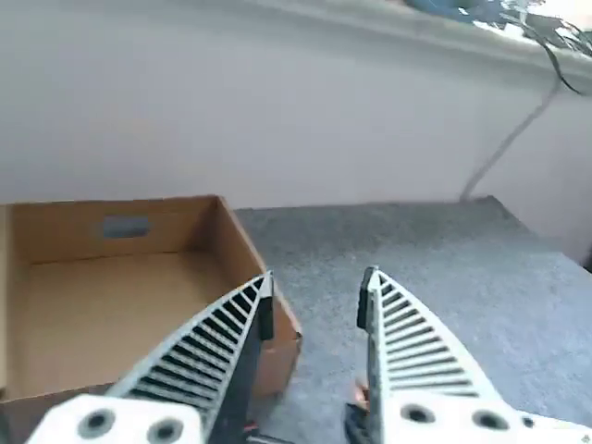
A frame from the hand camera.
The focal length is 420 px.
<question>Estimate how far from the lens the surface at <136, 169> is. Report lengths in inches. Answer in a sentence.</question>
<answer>The depth is 17.0 inches.</answer>
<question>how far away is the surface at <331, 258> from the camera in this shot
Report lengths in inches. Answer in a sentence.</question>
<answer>It's about 17.3 inches away.</answer>
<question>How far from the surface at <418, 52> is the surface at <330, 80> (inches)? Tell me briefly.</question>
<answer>Just about 4.2 inches.</answer>
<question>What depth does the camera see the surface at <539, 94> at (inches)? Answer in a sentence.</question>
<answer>That's 22.5 inches.</answer>
